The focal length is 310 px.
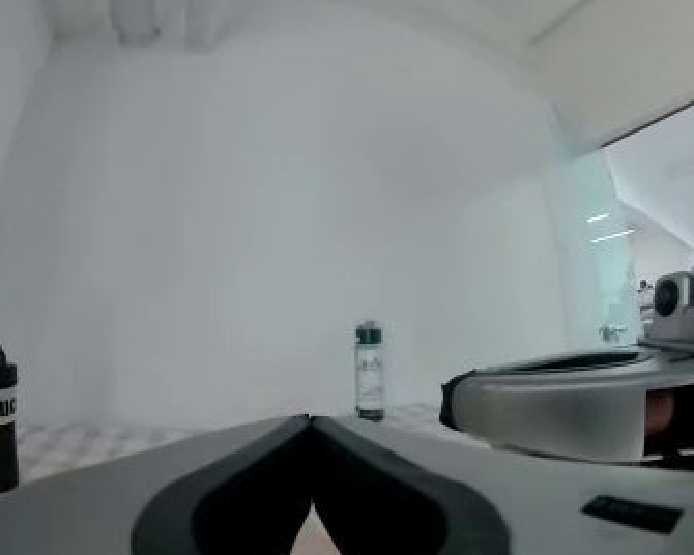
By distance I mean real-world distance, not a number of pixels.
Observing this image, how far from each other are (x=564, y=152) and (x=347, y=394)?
6.587 ft

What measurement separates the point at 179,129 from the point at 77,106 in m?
0.308

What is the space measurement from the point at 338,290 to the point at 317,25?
1038 millimetres

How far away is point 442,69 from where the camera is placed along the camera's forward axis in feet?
4.263

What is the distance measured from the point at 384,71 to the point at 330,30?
0.907ft

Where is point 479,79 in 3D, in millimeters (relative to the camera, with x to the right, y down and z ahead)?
(732, -1037, 1433)

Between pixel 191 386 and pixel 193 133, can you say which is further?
pixel 193 133

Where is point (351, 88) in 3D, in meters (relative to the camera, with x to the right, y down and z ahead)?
(0.027, -0.685, 1.014)

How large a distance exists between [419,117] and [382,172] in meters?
0.365

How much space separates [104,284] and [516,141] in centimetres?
183.9

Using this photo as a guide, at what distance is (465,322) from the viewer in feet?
3.508

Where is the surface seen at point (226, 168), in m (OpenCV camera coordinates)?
(-0.323, -0.294, 0.771)

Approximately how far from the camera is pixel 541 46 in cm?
208.2

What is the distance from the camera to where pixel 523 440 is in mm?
96

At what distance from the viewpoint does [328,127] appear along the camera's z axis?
94.0cm

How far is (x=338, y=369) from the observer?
2.739 feet

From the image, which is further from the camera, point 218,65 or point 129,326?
point 218,65

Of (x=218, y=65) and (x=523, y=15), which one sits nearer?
(x=218, y=65)

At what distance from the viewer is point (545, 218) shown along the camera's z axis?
4.724ft

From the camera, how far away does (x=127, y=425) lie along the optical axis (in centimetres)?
58.0

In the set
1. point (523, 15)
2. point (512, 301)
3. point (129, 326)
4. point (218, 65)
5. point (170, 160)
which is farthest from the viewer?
point (523, 15)

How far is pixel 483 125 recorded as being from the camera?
4.412 ft

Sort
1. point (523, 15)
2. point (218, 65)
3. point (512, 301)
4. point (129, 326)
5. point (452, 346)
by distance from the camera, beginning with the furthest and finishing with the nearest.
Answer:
point (523, 15) > point (512, 301) > point (452, 346) > point (218, 65) > point (129, 326)
